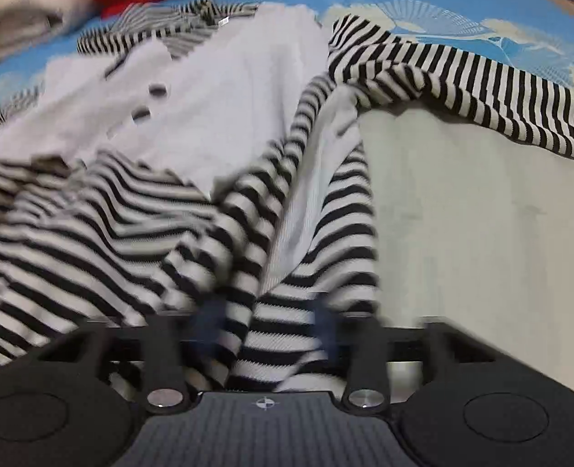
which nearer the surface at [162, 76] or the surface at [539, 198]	the surface at [539, 198]
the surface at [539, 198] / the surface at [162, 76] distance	41.0 cm
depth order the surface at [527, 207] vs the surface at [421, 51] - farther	the surface at [421, 51]
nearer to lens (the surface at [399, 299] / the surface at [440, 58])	the surface at [399, 299]
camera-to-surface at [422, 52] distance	33.5 cm
